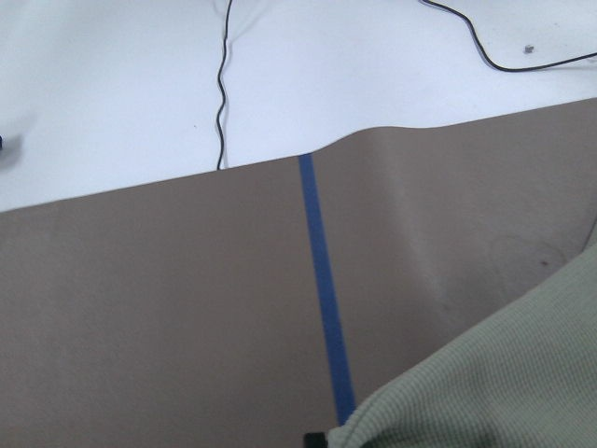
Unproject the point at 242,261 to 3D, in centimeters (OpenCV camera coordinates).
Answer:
(-3.6, 2.2, 27.2)

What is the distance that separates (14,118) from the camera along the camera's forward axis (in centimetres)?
59.7

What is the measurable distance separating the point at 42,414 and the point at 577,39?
2.041ft

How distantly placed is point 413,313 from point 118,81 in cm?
55.1

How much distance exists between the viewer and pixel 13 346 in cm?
26.8

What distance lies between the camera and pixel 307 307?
24.7cm

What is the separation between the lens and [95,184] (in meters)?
0.49

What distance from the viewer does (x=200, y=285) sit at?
0.882 ft

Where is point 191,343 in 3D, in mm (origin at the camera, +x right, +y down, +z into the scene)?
(-61, 66, 248)

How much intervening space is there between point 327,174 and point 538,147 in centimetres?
13.9

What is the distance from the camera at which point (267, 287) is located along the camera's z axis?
0.850ft

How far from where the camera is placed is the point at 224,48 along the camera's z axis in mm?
615

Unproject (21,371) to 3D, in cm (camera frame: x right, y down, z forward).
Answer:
(-16.5, 8.6, 25.7)

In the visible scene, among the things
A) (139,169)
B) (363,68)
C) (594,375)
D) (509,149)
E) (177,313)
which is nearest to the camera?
(594,375)

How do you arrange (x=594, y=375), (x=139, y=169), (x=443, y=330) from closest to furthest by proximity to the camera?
(x=594, y=375)
(x=443, y=330)
(x=139, y=169)

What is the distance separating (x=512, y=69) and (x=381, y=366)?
0.41m

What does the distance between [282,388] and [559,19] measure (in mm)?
559

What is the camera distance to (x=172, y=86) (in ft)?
1.91

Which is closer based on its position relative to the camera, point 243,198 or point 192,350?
point 192,350

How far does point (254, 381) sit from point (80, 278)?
0.473ft

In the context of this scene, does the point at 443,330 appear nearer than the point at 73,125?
Yes

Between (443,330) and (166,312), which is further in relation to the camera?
(166,312)

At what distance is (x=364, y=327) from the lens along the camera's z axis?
0.23 m
